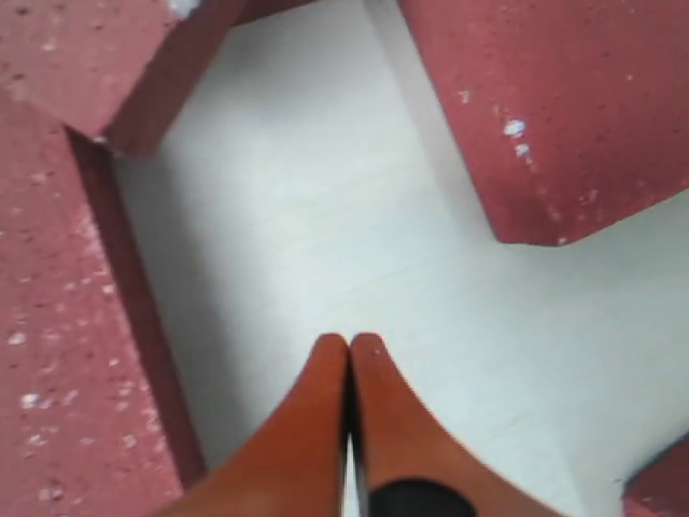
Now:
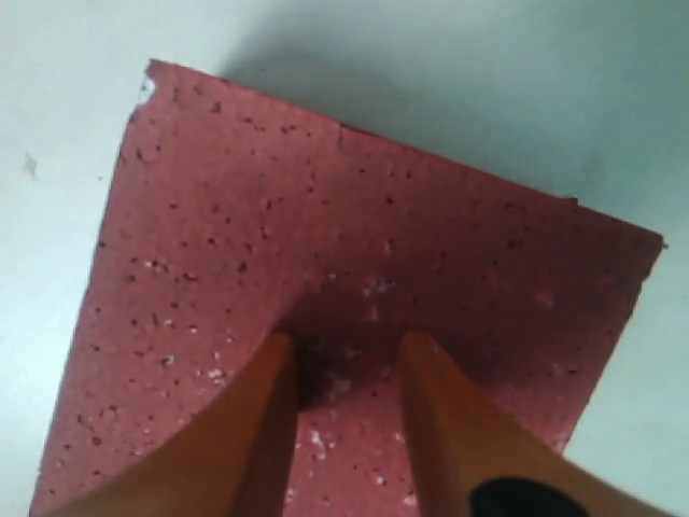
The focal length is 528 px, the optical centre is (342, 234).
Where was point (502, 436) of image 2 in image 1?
on the gripper
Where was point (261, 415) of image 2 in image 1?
on the gripper
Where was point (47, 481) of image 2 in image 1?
out of view
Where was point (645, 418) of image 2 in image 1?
out of view
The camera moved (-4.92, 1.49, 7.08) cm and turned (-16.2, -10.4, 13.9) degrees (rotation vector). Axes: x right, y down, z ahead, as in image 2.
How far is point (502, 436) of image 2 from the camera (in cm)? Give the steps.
In image 1: it moves with the camera, so can't triangulate
Depth ≈ 7.6 cm
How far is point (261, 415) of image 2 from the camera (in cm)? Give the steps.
In image 1: it moves with the camera, so can't triangulate
Depth ≈ 8.2 cm
